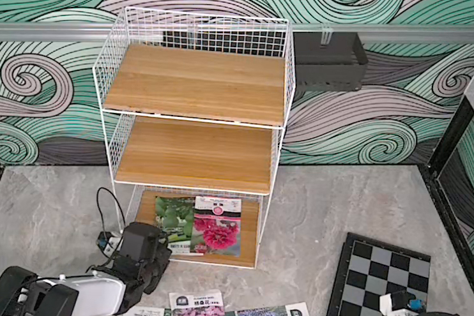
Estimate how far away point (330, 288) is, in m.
1.000
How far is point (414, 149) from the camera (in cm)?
124.7
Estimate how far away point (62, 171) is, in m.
1.240
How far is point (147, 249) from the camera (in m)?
0.800
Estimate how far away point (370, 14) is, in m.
0.966
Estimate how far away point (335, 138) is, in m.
1.225
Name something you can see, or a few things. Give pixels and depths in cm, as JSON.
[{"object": "white wire shelf rack", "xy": [195, 105], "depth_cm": 75.0}]
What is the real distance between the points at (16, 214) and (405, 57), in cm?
97.9
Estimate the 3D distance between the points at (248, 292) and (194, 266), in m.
0.133
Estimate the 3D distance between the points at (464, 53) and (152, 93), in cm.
73.1
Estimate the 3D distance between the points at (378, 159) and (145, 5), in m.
0.742
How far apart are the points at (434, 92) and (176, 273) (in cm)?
74.8
